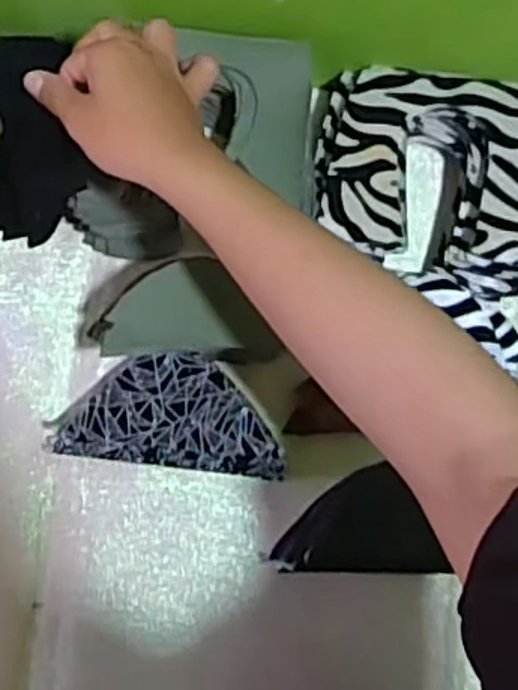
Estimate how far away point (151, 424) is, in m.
0.560
